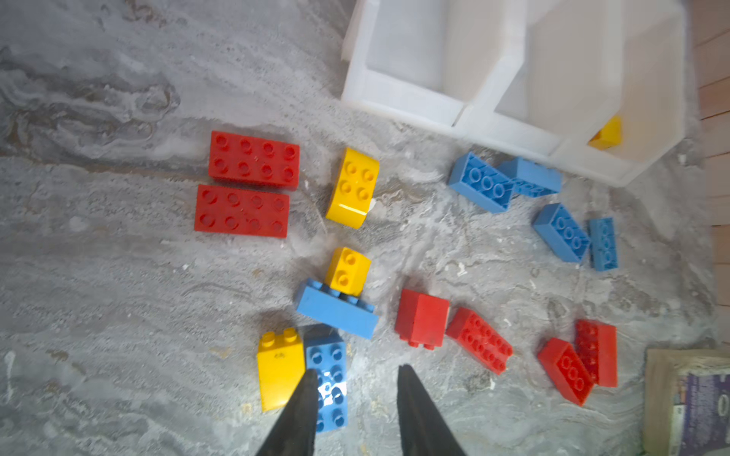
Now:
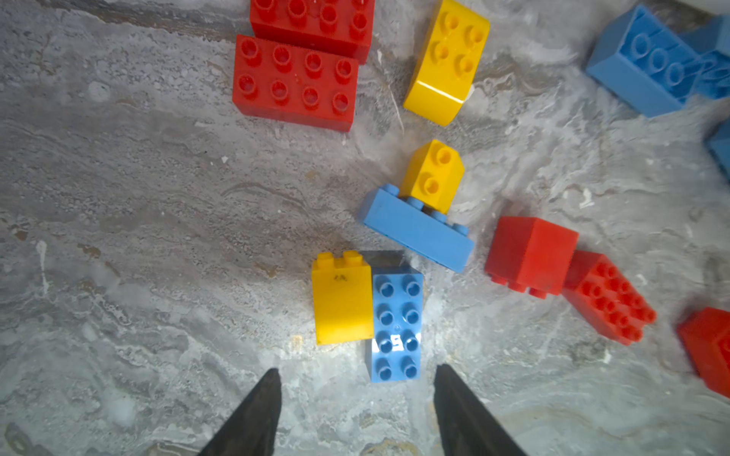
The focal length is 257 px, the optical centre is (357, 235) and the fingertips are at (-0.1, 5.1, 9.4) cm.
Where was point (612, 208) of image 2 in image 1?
[480, 274]
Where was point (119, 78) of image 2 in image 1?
[98, 212]
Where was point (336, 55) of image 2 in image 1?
[273, 194]
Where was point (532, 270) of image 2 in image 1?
[421, 331]
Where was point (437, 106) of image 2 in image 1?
[349, 217]
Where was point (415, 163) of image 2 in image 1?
[334, 261]
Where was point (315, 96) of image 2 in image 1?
[257, 223]
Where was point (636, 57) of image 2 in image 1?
[473, 182]
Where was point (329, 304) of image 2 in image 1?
[271, 377]
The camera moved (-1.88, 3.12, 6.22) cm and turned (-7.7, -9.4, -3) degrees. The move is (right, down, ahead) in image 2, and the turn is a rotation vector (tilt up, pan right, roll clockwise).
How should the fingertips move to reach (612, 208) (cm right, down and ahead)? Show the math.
Same point in image 1: (480, 274)
Lens distortion: small
Corrected for the turn = (480, 274) rotated by (7.7, 9.4, 3) degrees = (533, 249)
Disparity in x = 533 - 612 = -79 px
Pixels from centre = 533 - 357 = 176 px
Depth = (focal length * move right - pixels from centre * move ahead) / disparity = (257 * (-1.88) - 176 * 6.22) / (-79) = (-483.16 - 1094.72) / (-79) = -1577.88 / (-79) = 20.0 cm
Right of the camera = (x - centre x) * depth / focal length = (612 - 357) * 20.0 / 257 = 19.8 cm
Down from the camera = (y - centre y) * depth / focal length = (208 - 235) * 20.0 / 257 = -2.1 cm
From the fingertips = (right, down, depth) - fingertips = (19.8, -2.1, 20.0) - (-0.1, 5.1, 9.4) = (19.9, -7.2, 10.6) cm
Would closing now pinch that exact spot? no
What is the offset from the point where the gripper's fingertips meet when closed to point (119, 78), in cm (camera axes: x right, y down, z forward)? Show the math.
Same point in image 1: (98, 212)
Lens distortion: small, but non-square pixels can throw off triangulation
Depth ≈ 14.0 cm
Right of the camera ≈ -13.0 cm
Down from the camera ≈ -8.1 cm
From the fingertips = (right, down, depth) - fingertips = (-13.0, -8.1, 14.0) - (-0.1, 5.1, 9.4) = (-12.9, -13.2, 4.6) cm
Would closing now pinch that exact spot? no
